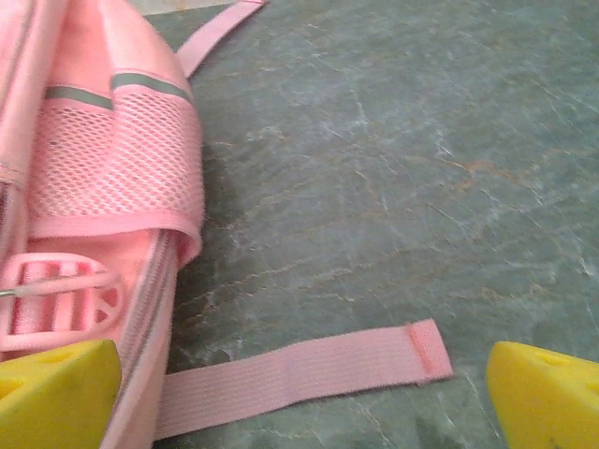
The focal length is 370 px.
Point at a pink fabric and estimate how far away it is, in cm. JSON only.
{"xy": [202, 398], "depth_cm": 16.8}
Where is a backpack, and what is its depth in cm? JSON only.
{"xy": [103, 187], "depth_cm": 15.6}
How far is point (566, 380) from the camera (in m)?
0.07
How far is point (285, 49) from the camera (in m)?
0.33
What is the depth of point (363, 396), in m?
0.16
